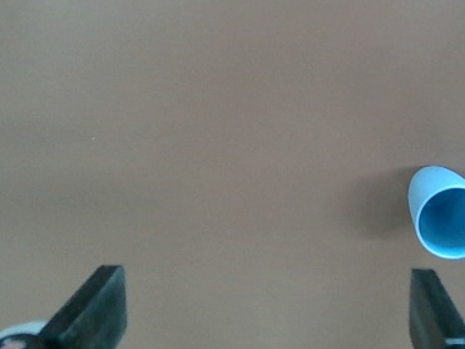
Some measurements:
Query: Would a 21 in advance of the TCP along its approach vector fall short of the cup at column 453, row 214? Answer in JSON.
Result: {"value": false}
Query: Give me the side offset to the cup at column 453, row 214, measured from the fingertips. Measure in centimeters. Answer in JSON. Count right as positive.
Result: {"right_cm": 18.5}
